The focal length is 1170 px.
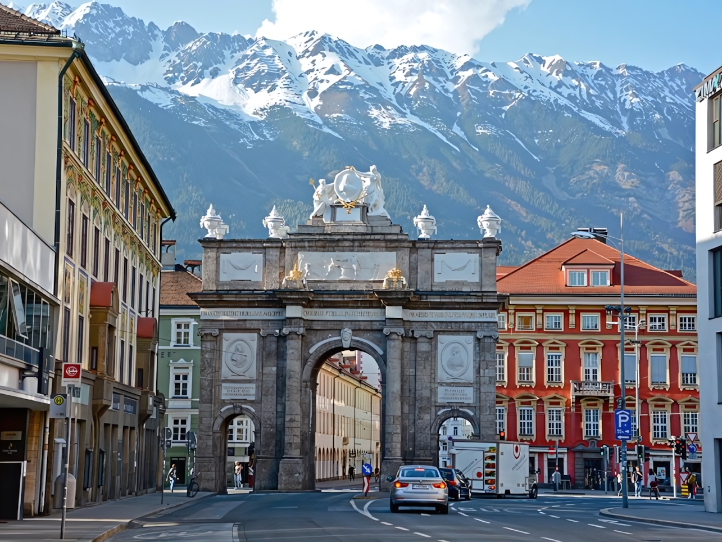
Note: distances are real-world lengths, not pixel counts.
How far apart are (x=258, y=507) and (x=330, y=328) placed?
25327 mm

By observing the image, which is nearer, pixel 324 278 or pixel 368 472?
pixel 368 472

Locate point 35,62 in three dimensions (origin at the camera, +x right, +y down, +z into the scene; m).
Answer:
(-10.07, -6.45, 36.19)

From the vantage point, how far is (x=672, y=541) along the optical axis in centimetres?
2660

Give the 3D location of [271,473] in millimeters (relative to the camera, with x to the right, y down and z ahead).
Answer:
(-5189, 11765, 68067)

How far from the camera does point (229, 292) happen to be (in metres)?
69.9

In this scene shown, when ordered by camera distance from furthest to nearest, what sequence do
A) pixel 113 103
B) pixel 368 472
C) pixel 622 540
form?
pixel 368 472 → pixel 113 103 → pixel 622 540

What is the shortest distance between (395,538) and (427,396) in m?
43.4

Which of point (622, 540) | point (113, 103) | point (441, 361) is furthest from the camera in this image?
point (441, 361)

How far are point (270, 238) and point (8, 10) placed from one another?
31966 millimetres

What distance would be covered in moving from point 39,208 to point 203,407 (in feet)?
116

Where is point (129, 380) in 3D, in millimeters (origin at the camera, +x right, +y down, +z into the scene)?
(-10608, 5034, 53624)

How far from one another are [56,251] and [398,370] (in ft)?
115

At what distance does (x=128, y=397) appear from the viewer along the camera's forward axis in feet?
169

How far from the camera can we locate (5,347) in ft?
95.0

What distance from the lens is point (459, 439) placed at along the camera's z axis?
62475 mm

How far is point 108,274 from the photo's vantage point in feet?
154

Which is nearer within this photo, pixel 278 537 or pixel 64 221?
pixel 278 537

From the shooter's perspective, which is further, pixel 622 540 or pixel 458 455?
pixel 458 455

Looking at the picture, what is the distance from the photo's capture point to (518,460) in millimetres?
62545

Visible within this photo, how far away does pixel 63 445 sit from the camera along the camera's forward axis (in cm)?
3767

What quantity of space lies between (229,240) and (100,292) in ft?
92.3

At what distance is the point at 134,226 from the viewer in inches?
2133
